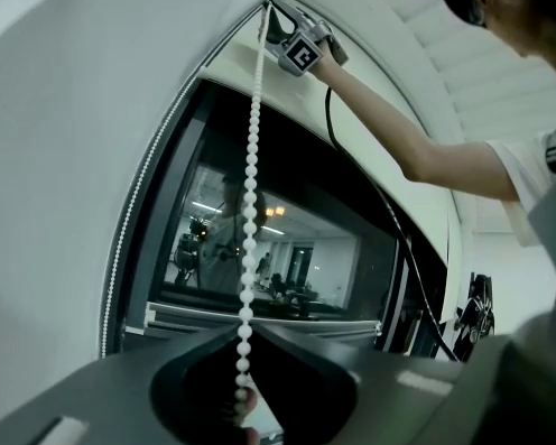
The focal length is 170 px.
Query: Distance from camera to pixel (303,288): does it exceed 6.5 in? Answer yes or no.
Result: yes
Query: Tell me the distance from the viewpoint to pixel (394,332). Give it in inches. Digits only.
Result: 21.4
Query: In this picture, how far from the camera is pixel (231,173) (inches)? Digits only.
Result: 12.3
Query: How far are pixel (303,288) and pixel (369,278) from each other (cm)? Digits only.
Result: 29.4
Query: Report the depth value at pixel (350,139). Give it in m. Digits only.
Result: 0.387
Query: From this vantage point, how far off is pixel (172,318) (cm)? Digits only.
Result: 21.0
